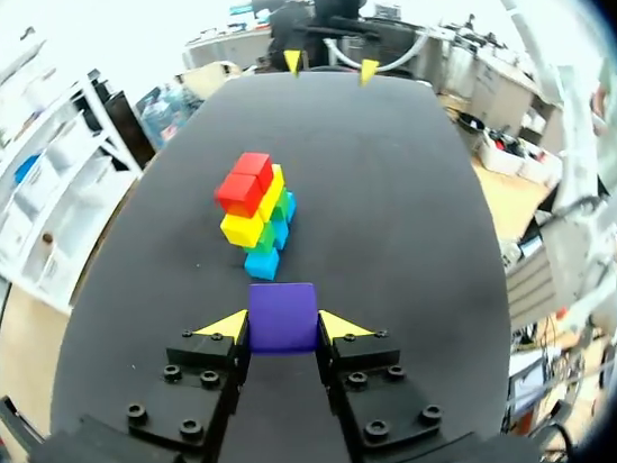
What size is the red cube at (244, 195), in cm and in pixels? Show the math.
True size: about 4.1 cm
Opposite edges: (220, 185), (259, 202)
Size in pixels = sqrt((259 - 220)^2 + (202 - 185)^2) = 43 px
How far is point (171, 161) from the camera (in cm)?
46.4
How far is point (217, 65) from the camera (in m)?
1.29
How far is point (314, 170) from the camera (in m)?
0.38
